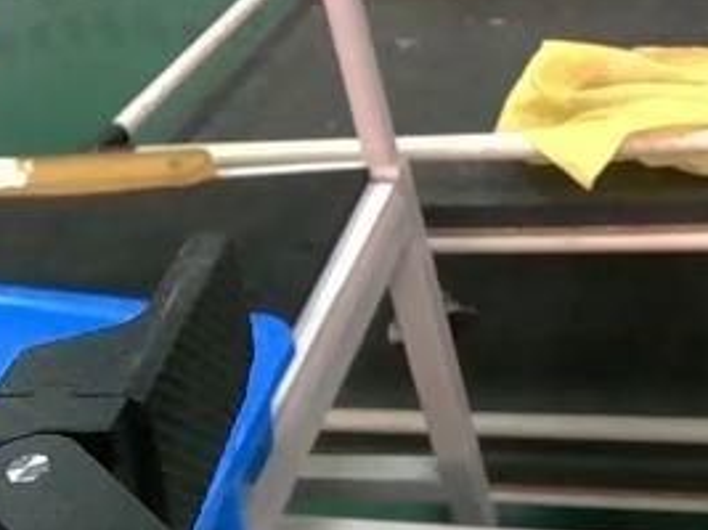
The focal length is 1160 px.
the point at (x=258, y=223) depth estimate: 79.1 centimeters
the point at (x=83, y=499) depth (from camera): 10.9 centimeters
less depth (the point at (x=547, y=17) vs the point at (x=356, y=200)): the point at (x=356, y=200)
farther from viewpoint the point at (x=293, y=80) vs the point at (x=115, y=290): the point at (x=293, y=80)
the point at (x=157, y=184) camera range: 85.9 centimeters
the point at (x=293, y=80) to the point at (x=157, y=184) straight line: 66.3 centimeters
